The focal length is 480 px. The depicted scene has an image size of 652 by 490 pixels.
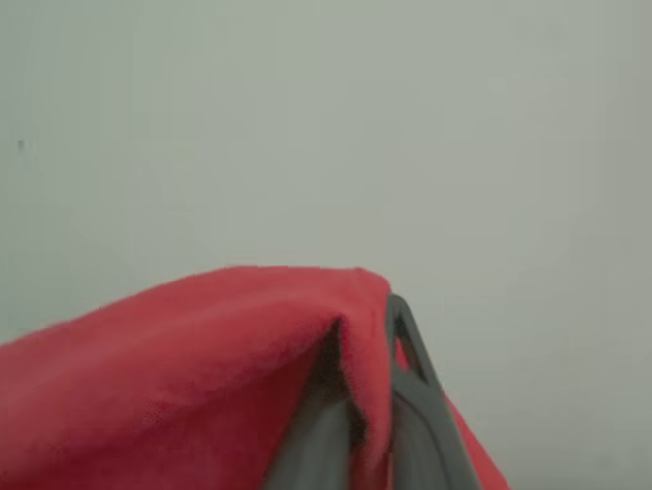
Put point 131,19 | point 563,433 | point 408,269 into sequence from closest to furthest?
point 131,19, point 408,269, point 563,433

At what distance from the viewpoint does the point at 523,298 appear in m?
0.534

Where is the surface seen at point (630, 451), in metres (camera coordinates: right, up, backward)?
(0.471, -0.320, -0.666)

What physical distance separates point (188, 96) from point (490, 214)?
30.7cm

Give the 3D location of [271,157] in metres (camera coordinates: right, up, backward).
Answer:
(-0.047, 0.075, -0.428)

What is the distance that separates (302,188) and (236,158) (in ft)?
0.203

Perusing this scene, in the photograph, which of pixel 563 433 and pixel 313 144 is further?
pixel 563 433

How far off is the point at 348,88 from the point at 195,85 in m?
0.125

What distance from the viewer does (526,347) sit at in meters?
0.555

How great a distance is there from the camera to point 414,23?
1.369 ft

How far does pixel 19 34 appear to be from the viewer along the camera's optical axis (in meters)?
0.369

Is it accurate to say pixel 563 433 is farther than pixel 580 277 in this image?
Yes

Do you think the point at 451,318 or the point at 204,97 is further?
the point at 451,318

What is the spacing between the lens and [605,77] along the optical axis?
469mm

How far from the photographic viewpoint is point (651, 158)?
505mm

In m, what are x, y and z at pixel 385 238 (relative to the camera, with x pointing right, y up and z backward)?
(0.058, 0.006, -0.471)

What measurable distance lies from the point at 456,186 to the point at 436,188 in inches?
0.89

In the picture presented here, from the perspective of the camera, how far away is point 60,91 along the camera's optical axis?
0.385 meters

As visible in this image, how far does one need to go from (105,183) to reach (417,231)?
0.279m

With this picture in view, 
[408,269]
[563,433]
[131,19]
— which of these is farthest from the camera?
[563,433]

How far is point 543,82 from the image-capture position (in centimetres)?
45.9

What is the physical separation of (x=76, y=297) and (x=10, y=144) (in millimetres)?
131

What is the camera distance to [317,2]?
0.399 m
